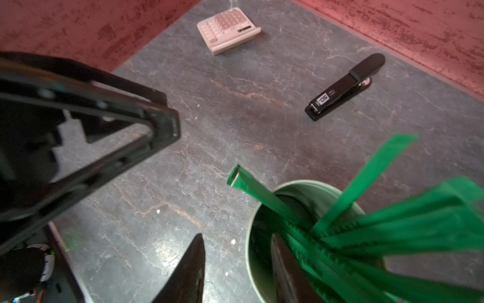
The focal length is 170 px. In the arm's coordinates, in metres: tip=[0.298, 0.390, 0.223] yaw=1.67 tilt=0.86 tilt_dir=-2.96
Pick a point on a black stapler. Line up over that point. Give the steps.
Black stapler: at (355, 82)
Going straight down, the gripper lands at: (251, 231)
Offset right in the picture ≈ 0.192 m
Offset up in the picture ≈ 0.231 m
Picture right, in the arm's axes = (cos(yaw), sin(yaw)) = (cos(1.67), sin(1.67)) = (-0.099, 0.995)
Picture up, in the arm's axes = (-sin(yaw), cos(yaw)) = (-0.995, -0.099)
Move = offset right × picture right + offset up × picture up = 0.192 × (-0.099, 0.995) + 0.231 × (-0.995, -0.099) = (-0.249, 0.168) m
Goal = tip + move = (0.298, 0.390) + (-0.249, 0.168) = (0.049, 0.558) m
Distance to move = √((-0.249)² + 0.168²) = 0.300 m
Lined up to begin with (within 0.02 m)? 0.300 ≥ 0.02, so no
